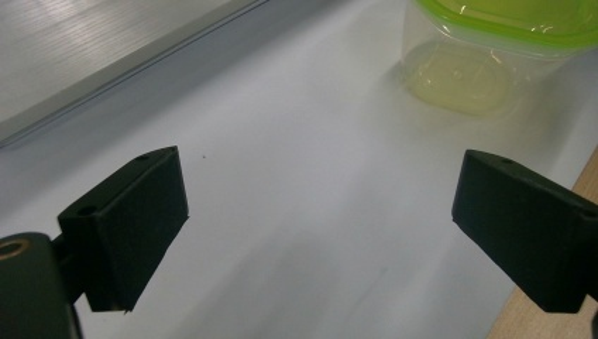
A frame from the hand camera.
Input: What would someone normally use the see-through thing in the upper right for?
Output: Storing food.
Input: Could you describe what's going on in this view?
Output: Two dark gripper fingers are spread open over a smooth white surface. A clear plastic container with a bright green lid sits near the top right, and a silvery, metallic-looking panel or bar crosses the top left corner. A strip of light wood-like surface shows at the lower right.
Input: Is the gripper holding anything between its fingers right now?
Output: No, nothing is held.
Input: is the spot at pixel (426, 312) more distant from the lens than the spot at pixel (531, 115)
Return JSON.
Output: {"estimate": false}
